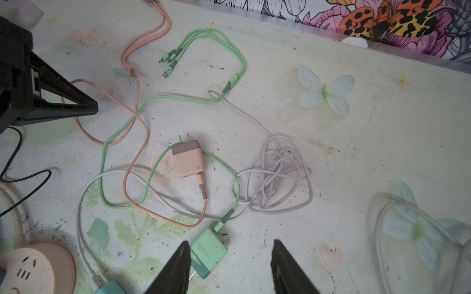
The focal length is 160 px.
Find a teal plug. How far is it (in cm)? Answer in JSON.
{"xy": [208, 248], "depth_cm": 21.4}
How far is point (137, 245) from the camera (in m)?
0.240
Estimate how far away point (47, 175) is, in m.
0.267
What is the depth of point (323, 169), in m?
0.264
